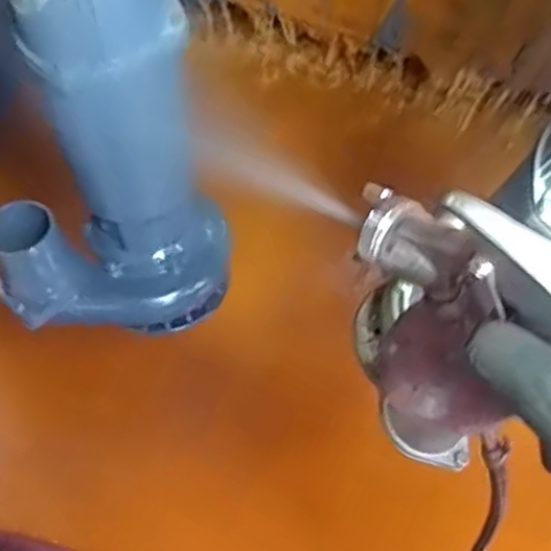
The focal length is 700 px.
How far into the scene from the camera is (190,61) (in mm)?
1755

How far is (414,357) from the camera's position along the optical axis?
0.35 m

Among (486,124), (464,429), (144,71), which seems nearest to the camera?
(464,429)

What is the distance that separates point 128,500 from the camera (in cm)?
125.0

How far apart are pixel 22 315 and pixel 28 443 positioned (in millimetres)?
678

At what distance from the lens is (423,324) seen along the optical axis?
35.9 cm

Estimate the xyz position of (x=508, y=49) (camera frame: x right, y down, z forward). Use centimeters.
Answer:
(41.7, -38.7, 143.4)

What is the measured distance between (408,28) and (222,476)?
900 mm

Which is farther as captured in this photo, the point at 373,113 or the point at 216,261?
the point at 373,113

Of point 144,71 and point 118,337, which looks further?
point 118,337

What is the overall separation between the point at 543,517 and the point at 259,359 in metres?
0.57

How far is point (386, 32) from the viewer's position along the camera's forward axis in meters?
1.48

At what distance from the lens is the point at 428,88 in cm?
173.5

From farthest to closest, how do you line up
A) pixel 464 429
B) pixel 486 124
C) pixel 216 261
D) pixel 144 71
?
1. pixel 486 124
2. pixel 216 261
3. pixel 144 71
4. pixel 464 429

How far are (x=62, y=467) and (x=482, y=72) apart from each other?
44.21 inches

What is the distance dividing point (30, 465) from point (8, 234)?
727 millimetres

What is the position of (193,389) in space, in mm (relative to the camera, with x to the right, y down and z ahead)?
(-163, 228, 1357)

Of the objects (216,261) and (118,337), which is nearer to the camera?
(216,261)

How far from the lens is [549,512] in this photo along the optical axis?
1.03 m

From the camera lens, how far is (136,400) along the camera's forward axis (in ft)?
4.45

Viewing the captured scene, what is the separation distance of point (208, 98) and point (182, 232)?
3.689 ft

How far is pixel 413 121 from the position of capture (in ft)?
5.82

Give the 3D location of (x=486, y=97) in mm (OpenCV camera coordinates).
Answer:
(453, -362, 1691)
